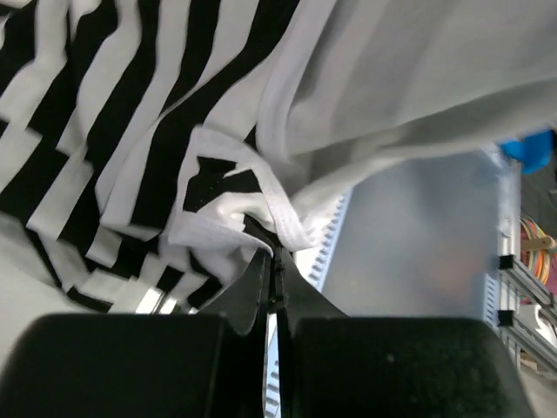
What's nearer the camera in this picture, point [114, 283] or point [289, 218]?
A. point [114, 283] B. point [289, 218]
B
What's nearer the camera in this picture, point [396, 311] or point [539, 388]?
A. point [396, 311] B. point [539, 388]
A
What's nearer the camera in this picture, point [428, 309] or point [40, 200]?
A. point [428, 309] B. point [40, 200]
B
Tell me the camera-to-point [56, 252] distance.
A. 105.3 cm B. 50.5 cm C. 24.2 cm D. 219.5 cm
C
